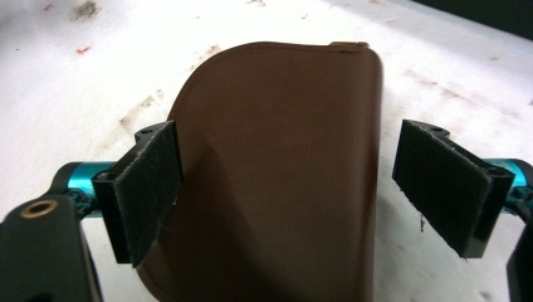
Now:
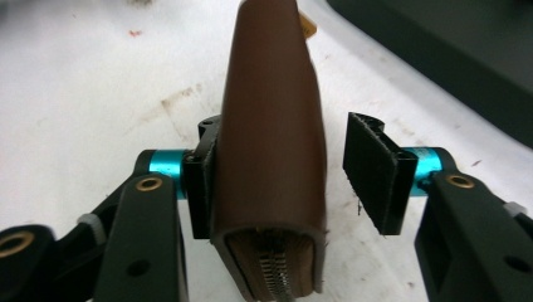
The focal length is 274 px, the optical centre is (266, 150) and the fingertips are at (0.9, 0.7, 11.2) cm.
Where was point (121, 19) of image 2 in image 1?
[66, 39]
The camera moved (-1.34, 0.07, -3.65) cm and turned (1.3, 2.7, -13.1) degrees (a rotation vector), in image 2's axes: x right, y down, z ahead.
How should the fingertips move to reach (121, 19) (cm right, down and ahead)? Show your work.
In image 1: (66, 39)
Lens distortion: small
Without the rotation = (66, 39) rotated by (-1.3, -2.7, 13.1) degrees = (79, -2)
Shift in x = 79 - 121 = -42 px
Pixels from centre = 79 - 266 = -187 px
Depth = (focal length · move right - pixels from centre · move ahead) / shift = (274 · (-1.34) - (-187) · (-3.65)) / (-42) = (-367.16 - 682.55) / (-42) = -1049.71 / (-42) = 25.0 cm
Right of the camera ≈ -13.3 cm
Down from the camera ≈ -12.1 cm
Offset = (right, down, depth) - fingertips = (-13.3, -12.1, 25.0) - (0.9, 0.7, 11.2) = (-14.2, -12.8, 13.8) cm
Between the fingers? no
